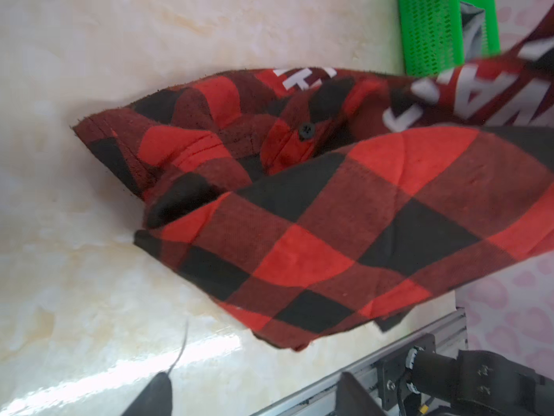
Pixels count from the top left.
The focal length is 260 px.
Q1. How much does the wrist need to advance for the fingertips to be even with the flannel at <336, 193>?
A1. approximately 5.9 centimetres

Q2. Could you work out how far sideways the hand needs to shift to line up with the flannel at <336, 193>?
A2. right by 4.2 centimetres

